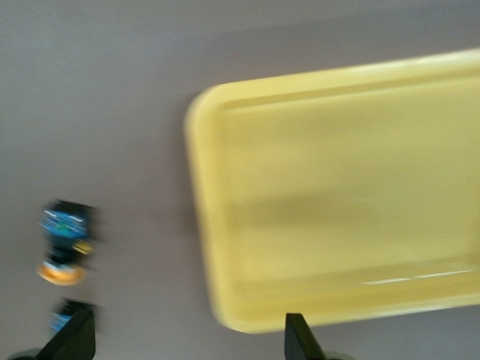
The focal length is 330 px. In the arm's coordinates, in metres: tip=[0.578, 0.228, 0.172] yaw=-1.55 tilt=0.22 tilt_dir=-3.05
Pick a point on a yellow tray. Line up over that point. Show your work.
Yellow tray: at (336, 178)
Where the gripper would land: (199, 205)
Offset right in the image ≈ 0.139 m
Offset up in the image ≈ 0.025 m
Image right, in the arm's axes = (cos(yaw), sin(yaw)) = (cos(-1.55), sin(-1.55)) = (0.021, -1.000)
Image up, in the arm's axes = (-sin(yaw), cos(yaw)) = (1.000, 0.021)
Move = offset right × image right + offset up × image up = 0.139 × (0.021, -1.000) + 0.025 × (1.000, 0.021) = (0.028, -0.138) m
Target = tip + move = (0.578, 0.228) + (0.028, -0.138) = (0.606, 0.090) m
Length of the move = √(0.028² + (-0.138)²) = 0.141 m
Lined up before moving (within 0.02 m)? 0.141 ≥ 0.02, so no
